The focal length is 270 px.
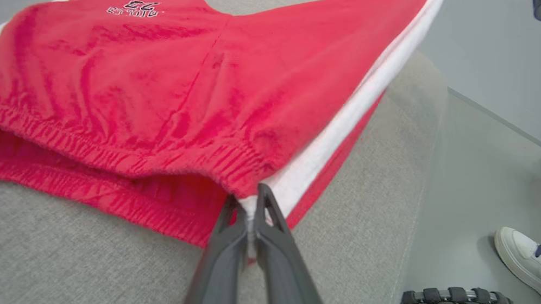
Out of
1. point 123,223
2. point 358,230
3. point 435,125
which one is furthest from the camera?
point 435,125

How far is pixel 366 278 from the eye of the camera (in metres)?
0.167

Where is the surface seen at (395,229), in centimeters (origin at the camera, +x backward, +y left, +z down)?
(-20.2, -9.4, 5.9)

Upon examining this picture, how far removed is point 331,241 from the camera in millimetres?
178

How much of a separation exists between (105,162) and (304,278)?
0.438ft

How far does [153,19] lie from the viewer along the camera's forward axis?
0.254 m

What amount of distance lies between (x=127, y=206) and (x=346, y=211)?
0.147 meters

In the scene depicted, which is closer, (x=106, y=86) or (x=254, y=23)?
(x=106, y=86)

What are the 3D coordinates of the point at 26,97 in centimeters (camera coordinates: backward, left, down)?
(-16.1, 15.5, -3.5)

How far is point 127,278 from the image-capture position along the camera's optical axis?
0.122 m

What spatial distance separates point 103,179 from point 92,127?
0.037 meters

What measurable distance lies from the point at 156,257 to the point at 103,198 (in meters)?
0.044

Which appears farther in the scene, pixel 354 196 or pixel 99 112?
pixel 354 196

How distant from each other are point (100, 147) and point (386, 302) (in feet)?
0.643

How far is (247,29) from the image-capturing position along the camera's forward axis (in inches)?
10.52

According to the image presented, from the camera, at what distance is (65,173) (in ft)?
0.469

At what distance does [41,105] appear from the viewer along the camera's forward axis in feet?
0.529

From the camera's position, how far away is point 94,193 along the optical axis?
139 millimetres

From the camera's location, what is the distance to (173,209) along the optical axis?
0.476ft

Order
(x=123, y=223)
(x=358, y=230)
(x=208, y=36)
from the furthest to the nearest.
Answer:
(x=208, y=36)
(x=358, y=230)
(x=123, y=223)

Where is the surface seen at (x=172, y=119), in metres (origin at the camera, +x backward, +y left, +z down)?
(-0.174, 0.064, -0.022)

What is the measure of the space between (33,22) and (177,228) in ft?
0.737

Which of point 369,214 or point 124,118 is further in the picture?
point 369,214
